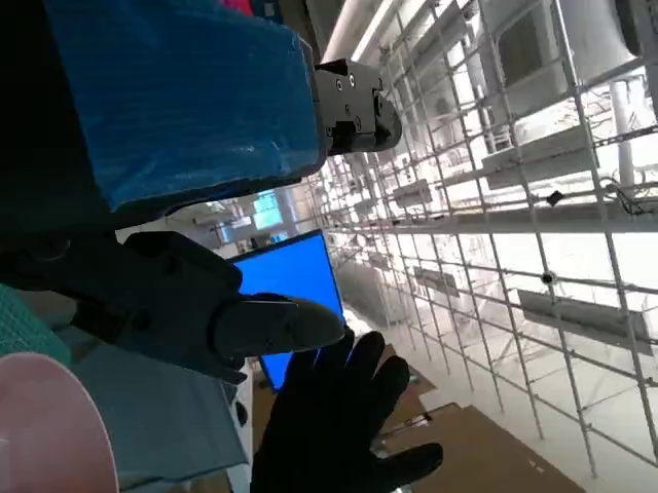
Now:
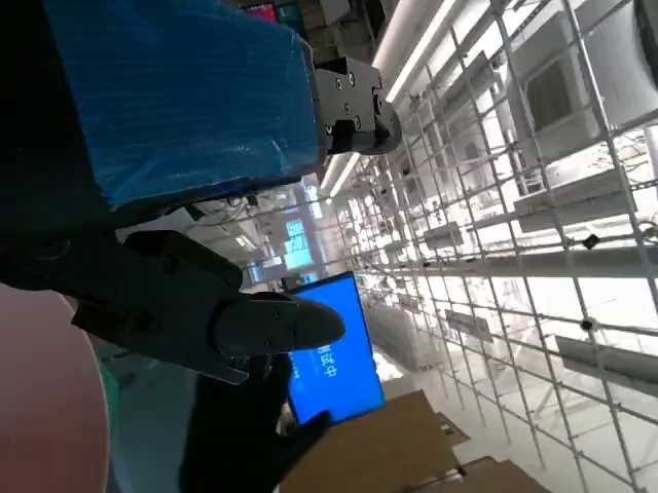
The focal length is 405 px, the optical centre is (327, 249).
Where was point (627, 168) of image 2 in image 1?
[592, 125]
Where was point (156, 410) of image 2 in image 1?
[123, 375]
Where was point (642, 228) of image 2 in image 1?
[602, 184]
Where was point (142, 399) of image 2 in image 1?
[107, 365]
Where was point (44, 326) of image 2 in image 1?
out of view
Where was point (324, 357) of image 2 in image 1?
hidden
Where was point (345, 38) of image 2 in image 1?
out of view
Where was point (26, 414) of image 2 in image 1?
out of view
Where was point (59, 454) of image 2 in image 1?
out of view
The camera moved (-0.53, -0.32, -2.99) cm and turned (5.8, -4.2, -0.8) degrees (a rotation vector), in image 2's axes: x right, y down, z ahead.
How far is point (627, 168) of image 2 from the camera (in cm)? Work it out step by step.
In image 1: (592, 125)
Lens distortion: small
Without the rotation = (592, 125) rotated by (-5.8, 4.2, 0.8) degrees = (630, 167)
Disparity in x = 630 - 627 = 3 px, too small to triangulate
Depth by eye ≈ 248.3 cm
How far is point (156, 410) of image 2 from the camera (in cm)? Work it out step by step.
In image 1: (123, 375)
Lens distortion: small
Without the rotation = (123, 375) rotated by (-5.8, 4.2, 0.8) degrees = (150, 414)
Disparity in x = 150 - 156 = -6 px, too small to triangulate
Depth by eye ≈ 110.5 cm
